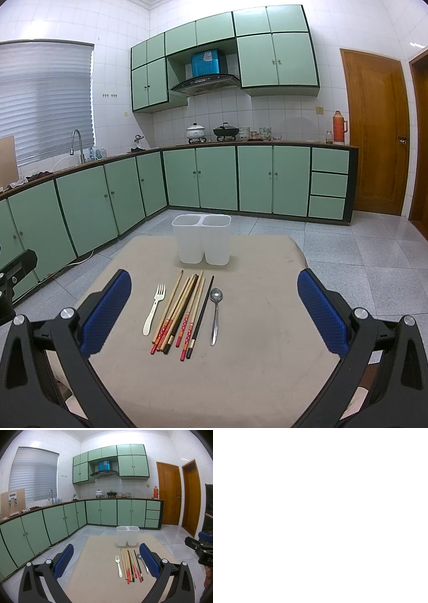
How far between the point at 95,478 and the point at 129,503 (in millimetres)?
1468

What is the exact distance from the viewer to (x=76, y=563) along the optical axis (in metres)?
0.385

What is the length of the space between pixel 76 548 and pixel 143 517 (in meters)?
1.668

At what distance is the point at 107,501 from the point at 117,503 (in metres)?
0.262

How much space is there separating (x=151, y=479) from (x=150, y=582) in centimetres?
258.4

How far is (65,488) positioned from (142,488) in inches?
91.99

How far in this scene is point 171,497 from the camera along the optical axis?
190.4cm

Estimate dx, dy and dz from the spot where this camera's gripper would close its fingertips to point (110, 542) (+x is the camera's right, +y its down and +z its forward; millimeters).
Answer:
(31, 130, 460)

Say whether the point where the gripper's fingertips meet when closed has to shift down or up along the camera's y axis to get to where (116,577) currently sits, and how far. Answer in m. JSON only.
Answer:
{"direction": "down", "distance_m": 0.219}

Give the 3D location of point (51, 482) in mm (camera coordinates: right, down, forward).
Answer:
(-1433, -986, 1610)

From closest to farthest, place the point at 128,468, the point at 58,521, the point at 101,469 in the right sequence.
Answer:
1. the point at 58,521
2. the point at 128,468
3. the point at 101,469

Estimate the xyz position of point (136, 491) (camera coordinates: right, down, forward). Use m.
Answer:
(0.913, -0.890, 2.246)

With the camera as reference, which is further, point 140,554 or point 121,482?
point 121,482

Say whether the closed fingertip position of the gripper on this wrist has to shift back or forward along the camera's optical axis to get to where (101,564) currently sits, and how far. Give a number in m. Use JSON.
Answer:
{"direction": "forward", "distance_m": 0.251}

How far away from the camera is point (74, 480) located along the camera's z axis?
232.3 centimetres

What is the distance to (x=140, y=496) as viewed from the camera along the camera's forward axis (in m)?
2.250

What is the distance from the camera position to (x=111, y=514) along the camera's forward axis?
216.7 centimetres

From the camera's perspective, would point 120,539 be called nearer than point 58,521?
Yes

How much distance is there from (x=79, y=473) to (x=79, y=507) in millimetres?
1156

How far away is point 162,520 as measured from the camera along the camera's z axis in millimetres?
2210

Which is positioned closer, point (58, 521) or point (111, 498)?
point (58, 521)

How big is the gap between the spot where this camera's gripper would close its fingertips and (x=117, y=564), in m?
0.319

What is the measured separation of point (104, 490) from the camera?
8.415 ft

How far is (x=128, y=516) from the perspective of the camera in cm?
202.5

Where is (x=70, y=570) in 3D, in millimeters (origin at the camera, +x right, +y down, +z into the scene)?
(-464, 646, 844)

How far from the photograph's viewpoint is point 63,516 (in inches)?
60.40

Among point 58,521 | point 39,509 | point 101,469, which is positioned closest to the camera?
point 39,509
